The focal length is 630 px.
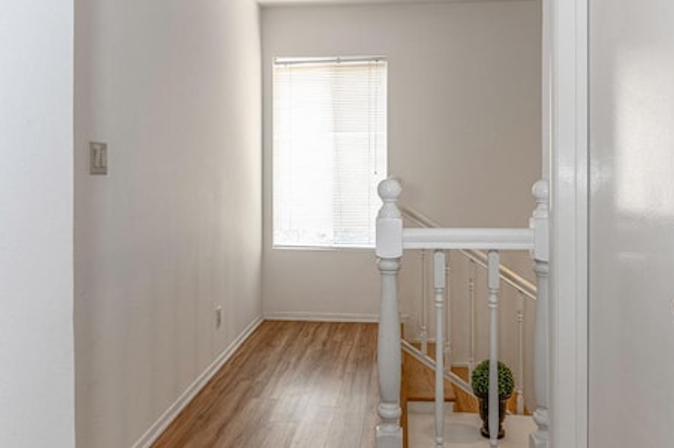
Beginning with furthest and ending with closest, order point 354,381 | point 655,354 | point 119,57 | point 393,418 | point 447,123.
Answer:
point 447,123 → point 354,381 → point 119,57 → point 393,418 → point 655,354

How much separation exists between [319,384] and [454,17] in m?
3.08

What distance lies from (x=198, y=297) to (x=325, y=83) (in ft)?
7.79

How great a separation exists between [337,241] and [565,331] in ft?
12.1

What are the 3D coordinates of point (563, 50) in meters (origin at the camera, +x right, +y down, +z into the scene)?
(0.53, -0.41, 1.47)

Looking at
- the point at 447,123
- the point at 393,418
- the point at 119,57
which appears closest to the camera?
the point at 393,418

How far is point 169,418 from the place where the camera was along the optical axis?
9.71ft

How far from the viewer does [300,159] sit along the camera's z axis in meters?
5.15

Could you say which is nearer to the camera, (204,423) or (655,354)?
(655,354)

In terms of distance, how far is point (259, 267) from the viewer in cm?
509

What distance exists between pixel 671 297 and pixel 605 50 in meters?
0.58

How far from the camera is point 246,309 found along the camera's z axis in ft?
15.1

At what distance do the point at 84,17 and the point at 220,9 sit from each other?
1.84m

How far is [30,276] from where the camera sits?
83 centimetres

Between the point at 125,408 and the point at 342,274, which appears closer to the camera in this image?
the point at 125,408

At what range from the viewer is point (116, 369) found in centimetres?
242

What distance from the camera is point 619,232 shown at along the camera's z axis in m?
1.27

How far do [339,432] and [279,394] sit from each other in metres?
0.60

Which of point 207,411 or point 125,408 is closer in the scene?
point 125,408

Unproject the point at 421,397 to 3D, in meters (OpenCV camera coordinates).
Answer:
(0.38, 0.79, 2.88)

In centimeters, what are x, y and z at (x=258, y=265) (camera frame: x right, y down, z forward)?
(-63, 33, 502)

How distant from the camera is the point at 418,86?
197 inches

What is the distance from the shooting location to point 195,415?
306 centimetres
